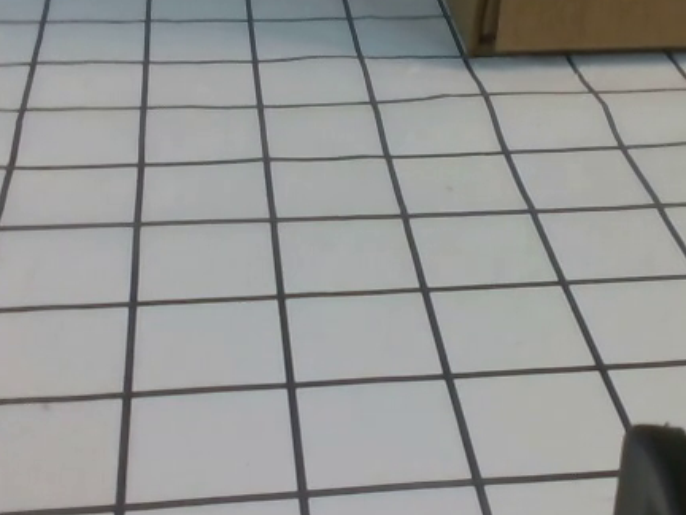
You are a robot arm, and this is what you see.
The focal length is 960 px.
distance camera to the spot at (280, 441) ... 276 mm.
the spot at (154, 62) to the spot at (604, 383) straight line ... 254 mm.
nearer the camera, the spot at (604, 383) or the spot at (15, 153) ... The spot at (604, 383).
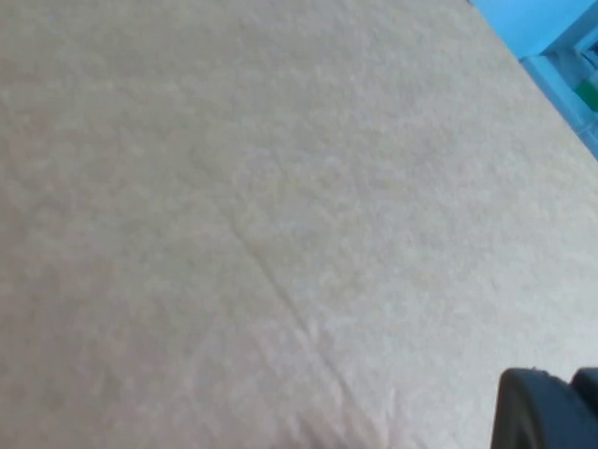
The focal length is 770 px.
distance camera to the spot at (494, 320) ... 157 mm.
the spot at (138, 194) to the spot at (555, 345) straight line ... 92 mm.
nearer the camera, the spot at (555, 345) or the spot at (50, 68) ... The spot at (50, 68).
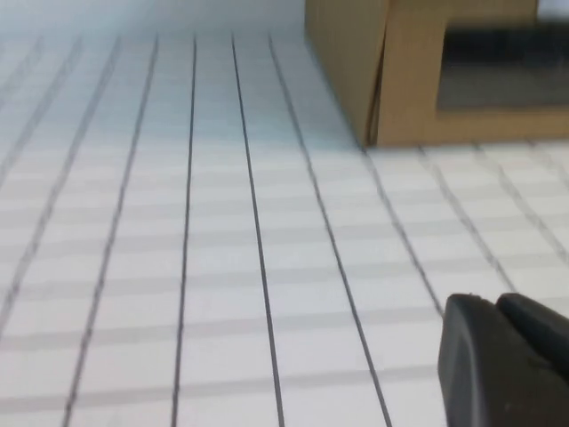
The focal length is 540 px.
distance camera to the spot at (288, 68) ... 667 mm.
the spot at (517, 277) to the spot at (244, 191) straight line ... 210 mm.
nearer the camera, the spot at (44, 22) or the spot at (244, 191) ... The spot at (244, 191).
